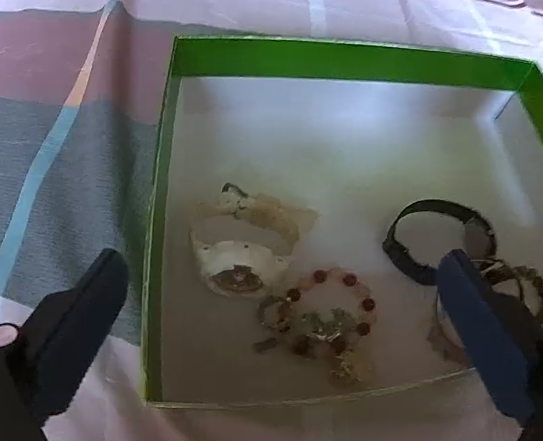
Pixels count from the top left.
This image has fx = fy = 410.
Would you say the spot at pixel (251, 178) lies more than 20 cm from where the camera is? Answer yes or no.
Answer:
yes
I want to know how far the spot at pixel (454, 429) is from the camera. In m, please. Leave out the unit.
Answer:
0.20
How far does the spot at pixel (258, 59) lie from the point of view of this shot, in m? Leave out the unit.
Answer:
0.24
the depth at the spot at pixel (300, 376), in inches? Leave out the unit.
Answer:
8
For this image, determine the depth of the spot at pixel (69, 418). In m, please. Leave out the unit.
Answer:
0.19
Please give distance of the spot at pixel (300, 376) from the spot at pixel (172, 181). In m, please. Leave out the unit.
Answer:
0.14
